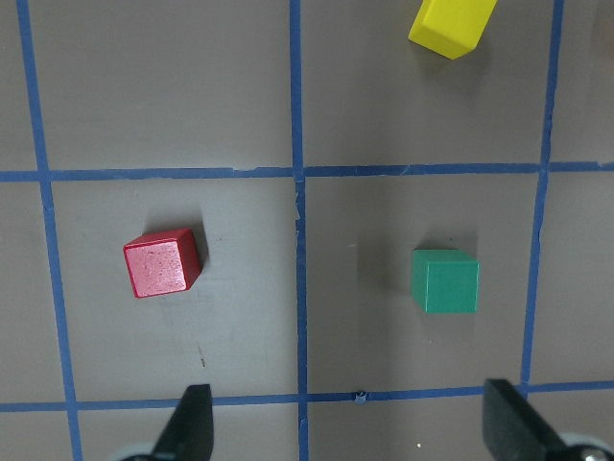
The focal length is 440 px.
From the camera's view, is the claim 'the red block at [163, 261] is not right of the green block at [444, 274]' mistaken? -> no
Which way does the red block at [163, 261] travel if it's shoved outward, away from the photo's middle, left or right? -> left
